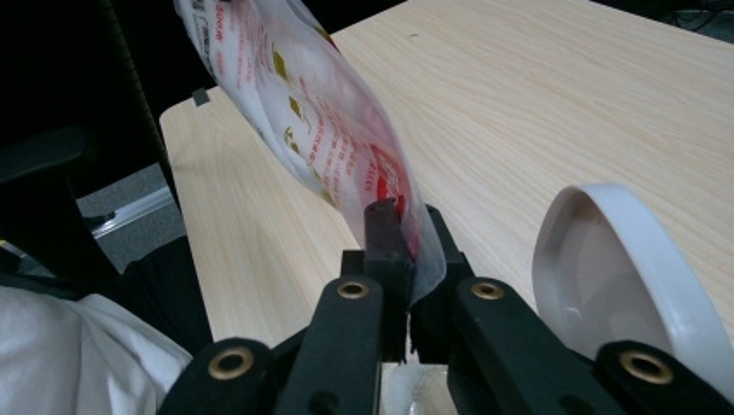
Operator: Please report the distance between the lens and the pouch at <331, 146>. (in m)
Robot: Its depth is about 0.142 m.
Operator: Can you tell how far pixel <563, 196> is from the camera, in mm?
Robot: Approximately 128 mm.
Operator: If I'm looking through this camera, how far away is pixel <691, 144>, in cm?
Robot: About 33.0 cm.
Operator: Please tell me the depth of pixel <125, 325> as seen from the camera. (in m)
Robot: 0.368 m or so.
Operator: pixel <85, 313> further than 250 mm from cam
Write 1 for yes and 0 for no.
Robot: 1
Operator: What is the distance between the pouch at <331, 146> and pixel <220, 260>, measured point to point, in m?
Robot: They're about 0.255 m apart.
